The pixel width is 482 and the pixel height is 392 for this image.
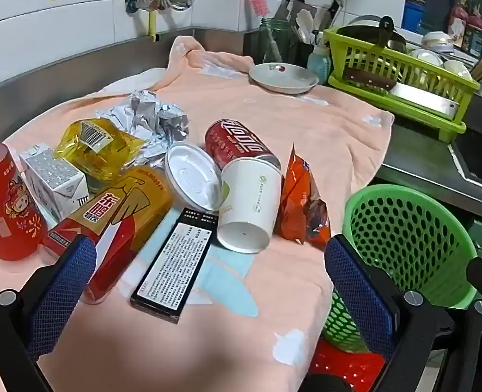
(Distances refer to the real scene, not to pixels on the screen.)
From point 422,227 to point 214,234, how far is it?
17.02 inches

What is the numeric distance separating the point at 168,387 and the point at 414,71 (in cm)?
71.9

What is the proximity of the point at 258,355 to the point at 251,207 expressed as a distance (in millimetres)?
137

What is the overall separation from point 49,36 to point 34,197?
313 millimetres

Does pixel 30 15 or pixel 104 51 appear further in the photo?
pixel 104 51

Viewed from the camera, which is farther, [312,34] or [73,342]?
[312,34]

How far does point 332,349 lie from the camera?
48.6 cm

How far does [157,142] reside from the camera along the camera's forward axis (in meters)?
0.33

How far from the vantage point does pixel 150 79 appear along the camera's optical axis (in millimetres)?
582

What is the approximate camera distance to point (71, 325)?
0.20 metres

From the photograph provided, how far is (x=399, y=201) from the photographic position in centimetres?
48.4

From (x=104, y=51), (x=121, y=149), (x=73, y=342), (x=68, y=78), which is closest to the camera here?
(x=73, y=342)

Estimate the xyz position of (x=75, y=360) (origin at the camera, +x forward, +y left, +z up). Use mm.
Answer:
(180, 130, -144)

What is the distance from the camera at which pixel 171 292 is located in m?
0.23

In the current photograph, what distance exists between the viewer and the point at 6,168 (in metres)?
0.19

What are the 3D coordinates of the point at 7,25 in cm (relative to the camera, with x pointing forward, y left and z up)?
(28.1, 37.6, 26.4)

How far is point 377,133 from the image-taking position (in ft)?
1.75
